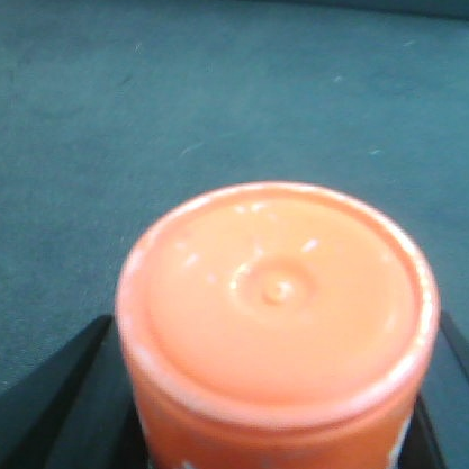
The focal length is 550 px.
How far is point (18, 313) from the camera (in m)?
0.31
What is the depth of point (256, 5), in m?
0.64
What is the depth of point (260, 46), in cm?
57.0
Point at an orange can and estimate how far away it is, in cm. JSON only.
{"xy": [278, 305], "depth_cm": 8.5}
